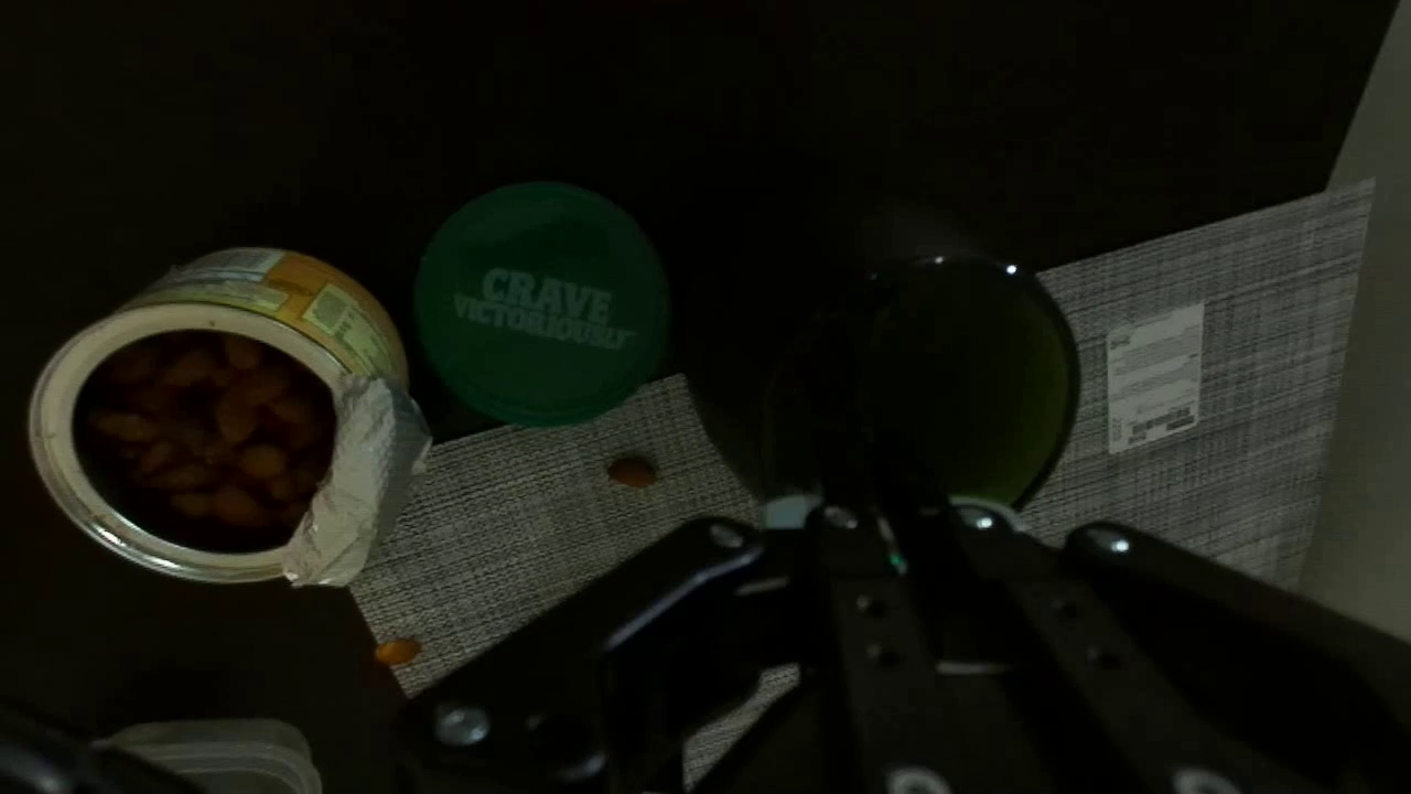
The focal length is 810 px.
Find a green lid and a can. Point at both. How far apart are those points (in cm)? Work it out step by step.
Green lid: at (540, 303), depth ≈ 27.6 cm
Can: at (203, 441), depth ≈ 24.0 cm
Gap in the image plane ≈ 10.3 cm
Depth gap = 27.6 − 24.0 = 3.6 cm
Distance = √(gap in the image plane² + depth gap²) = √(10.3² + 3.6²) = 10.9 cm
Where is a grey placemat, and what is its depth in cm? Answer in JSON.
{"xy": [1235, 331], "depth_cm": 34.9}
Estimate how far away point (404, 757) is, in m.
0.078
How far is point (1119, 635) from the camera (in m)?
0.094
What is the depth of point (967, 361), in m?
0.214
